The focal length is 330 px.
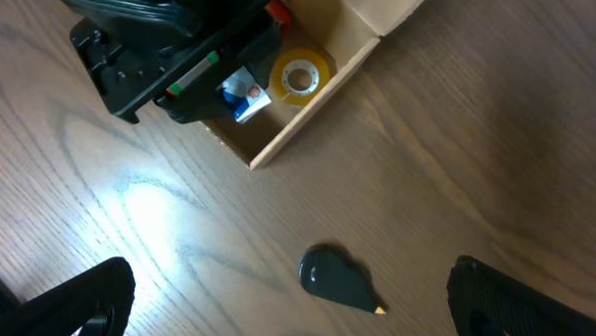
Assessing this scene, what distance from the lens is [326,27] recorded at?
0.29 meters

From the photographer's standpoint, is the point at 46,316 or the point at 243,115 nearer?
the point at 46,316

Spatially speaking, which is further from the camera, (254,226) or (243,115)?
(254,226)

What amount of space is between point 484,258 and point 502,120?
14.3 centimetres

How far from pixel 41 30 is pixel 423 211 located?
1.416ft

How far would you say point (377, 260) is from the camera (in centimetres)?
33.9

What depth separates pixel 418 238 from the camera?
0.34 metres

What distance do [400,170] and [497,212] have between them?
0.11 metres

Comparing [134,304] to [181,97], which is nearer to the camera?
[181,97]

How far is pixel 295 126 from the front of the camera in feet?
0.83

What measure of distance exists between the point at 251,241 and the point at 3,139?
275 millimetres

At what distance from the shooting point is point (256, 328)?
33.5cm

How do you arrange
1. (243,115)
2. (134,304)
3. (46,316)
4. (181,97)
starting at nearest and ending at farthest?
(46,316), (181,97), (243,115), (134,304)

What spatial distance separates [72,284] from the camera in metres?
0.07

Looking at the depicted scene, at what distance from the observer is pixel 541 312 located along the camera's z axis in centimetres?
6.5

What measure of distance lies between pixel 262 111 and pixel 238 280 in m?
0.17

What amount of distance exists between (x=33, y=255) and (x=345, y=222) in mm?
320

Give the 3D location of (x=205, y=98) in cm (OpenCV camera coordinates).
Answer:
(-4.9, -3.7, 17.2)

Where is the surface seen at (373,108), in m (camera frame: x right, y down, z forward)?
(0.076, -0.060, 0.338)

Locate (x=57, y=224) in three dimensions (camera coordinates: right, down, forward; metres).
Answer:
(-0.245, 0.057, 0.327)

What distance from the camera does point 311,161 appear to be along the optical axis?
33.6 cm

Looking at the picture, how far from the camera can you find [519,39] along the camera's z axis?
344mm

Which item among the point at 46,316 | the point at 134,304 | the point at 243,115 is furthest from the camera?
the point at 134,304
